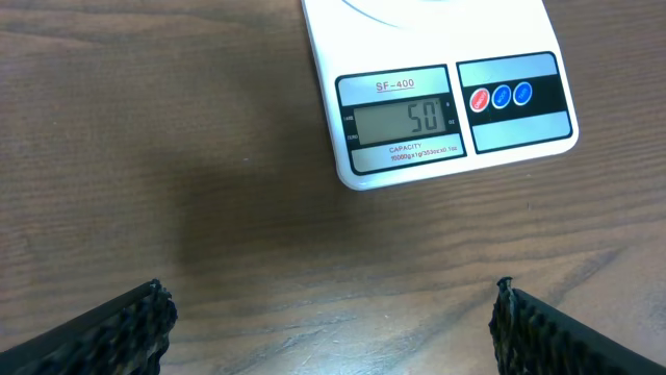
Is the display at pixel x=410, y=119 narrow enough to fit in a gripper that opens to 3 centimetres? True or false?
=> true
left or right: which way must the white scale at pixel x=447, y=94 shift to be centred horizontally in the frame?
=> left
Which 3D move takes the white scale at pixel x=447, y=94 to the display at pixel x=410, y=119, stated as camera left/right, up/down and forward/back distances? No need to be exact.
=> left 2 centimetres; down 2 centimetres; back 1 centimetre
